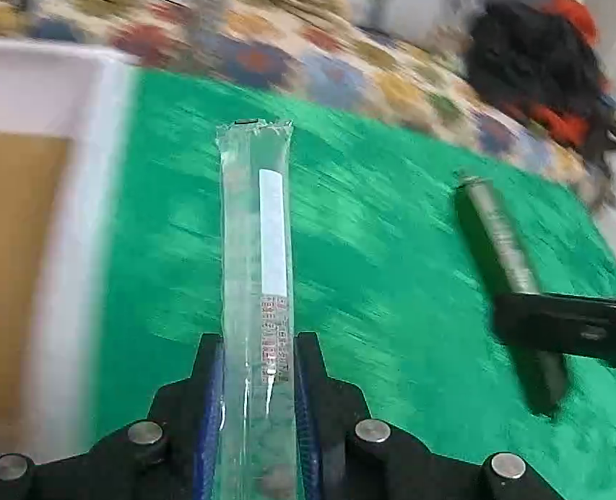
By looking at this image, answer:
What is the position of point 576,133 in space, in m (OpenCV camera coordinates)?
(0.880, -0.361, 1.215)

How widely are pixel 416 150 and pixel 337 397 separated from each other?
0.61 metres

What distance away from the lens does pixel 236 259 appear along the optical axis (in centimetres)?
13.1

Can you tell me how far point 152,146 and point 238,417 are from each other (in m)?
0.40

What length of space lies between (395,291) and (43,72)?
1.320 ft

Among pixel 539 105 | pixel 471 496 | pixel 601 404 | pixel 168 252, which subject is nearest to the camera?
pixel 471 496

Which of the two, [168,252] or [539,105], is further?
[539,105]

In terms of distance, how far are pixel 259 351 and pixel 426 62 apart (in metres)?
1.30

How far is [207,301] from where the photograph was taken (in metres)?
0.35

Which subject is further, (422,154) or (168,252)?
(422,154)

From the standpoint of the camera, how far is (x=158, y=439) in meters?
0.08

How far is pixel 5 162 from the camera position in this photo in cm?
34.9

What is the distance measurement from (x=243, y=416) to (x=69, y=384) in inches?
4.58

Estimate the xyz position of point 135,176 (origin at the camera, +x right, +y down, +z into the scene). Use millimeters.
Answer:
(-168, -72, 409)

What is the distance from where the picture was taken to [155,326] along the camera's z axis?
32.0 centimetres

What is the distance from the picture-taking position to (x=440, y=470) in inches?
3.07

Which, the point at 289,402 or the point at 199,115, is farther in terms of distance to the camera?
the point at 199,115

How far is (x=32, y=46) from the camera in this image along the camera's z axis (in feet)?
1.05

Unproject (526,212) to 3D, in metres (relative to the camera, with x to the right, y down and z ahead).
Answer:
(0.363, -0.058, 0.673)

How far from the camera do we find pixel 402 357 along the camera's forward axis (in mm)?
392

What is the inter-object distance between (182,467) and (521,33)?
1362 millimetres

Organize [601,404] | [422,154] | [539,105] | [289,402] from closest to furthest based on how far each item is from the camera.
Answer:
[289,402] < [601,404] < [422,154] < [539,105]

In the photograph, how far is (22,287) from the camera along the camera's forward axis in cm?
28.8
